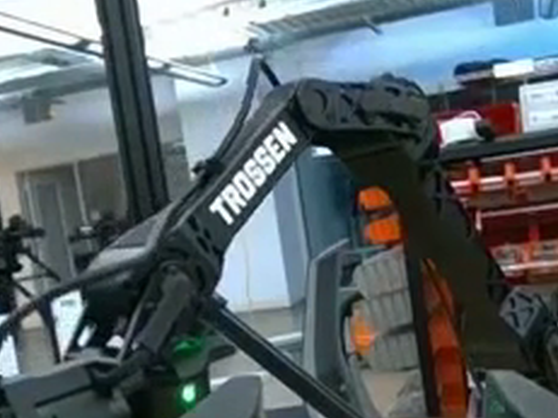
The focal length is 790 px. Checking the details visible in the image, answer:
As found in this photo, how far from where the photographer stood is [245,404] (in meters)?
0.092

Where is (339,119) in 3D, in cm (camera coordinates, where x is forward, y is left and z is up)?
(58.8, -4.5, 6.5)

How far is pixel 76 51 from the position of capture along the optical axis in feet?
16.075

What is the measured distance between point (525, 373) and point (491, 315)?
6.4cm

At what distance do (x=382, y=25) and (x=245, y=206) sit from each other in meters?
4.734

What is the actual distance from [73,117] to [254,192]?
458.0 cm

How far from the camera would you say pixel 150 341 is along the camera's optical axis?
460 mm

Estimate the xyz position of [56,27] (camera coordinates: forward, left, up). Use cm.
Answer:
(477.6, 131.5, 106.6)

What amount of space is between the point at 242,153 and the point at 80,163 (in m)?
4.529

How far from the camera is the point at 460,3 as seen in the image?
4899 mm

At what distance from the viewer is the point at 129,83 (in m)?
0.819

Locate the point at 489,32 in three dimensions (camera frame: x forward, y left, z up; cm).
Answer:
(481.9, -127.5, 106.0)

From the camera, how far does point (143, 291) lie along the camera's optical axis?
0.487m

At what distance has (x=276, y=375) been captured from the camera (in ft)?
2.608

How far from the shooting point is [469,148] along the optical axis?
2.369 m

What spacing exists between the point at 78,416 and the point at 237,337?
14.24 inches

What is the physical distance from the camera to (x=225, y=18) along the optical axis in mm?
5003
